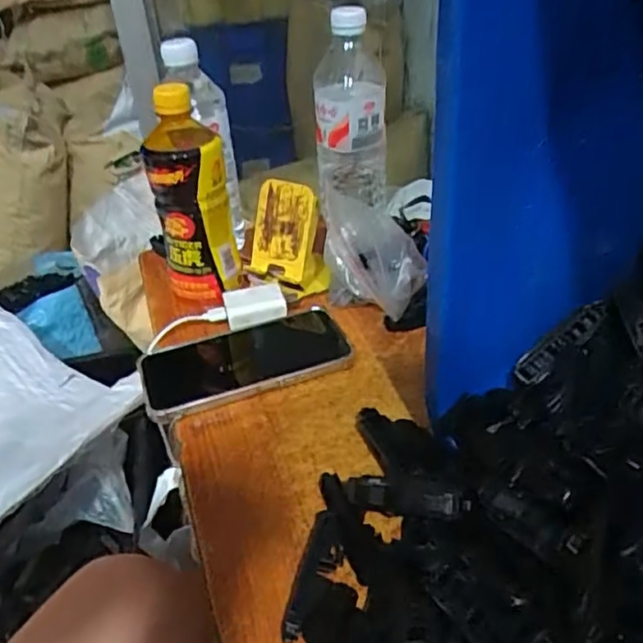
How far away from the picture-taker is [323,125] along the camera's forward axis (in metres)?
0.623

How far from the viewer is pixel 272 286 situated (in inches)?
22.67

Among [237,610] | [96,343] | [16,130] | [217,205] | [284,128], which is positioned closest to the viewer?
[237,610]

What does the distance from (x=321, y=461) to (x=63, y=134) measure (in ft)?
3.908

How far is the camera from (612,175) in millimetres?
409

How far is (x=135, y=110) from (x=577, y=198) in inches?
42.49

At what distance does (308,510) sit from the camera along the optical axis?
1.328 ft

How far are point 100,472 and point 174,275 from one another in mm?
367

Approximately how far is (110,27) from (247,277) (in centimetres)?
136.0

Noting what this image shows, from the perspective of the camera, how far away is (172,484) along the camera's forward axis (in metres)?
0.649

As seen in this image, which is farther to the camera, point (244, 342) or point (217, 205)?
point (244, 342)

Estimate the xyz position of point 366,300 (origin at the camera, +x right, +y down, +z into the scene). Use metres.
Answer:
(0.040, -0.019, 0.569)

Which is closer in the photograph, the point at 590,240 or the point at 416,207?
the point at 590,240

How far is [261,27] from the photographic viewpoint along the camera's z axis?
1704mm

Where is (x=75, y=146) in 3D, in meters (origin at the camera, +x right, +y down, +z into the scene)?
(-0.523, -0.371, 1.359)

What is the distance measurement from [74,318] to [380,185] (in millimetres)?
612

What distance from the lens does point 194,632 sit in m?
0.428

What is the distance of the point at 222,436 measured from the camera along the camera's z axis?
46.4 cm

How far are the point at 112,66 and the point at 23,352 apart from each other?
1110mm

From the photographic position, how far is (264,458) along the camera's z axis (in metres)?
0.446

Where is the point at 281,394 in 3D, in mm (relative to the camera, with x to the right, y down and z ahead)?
(-31, 57, 496)

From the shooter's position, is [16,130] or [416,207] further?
[16,130]

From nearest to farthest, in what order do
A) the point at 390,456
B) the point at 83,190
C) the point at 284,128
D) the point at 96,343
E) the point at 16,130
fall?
the point at 390,456 < the point at 96,343 < the point at 16,130 < the point at 83,190 < the point at 284,128
